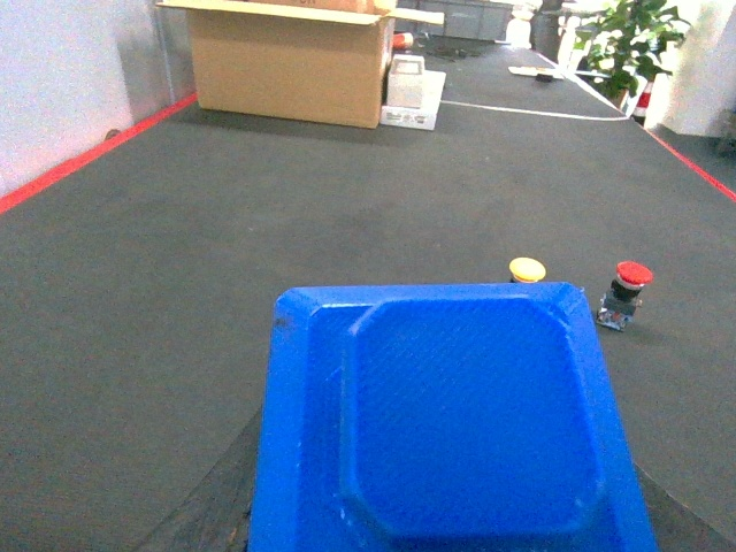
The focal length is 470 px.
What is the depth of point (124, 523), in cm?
34.1
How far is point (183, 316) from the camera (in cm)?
53.1
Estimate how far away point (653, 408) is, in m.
0.463
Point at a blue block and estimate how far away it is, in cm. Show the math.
Position in the image: (441, 419)
Endpoints: (263, 417), (618, 417)
Size in the image = 618 - 263 = 355 px
Physical size ≈ 4.8 cm
Depth = focal length * physical size / size in the image = 470 * 4.8 / 355 = 6.4 cm
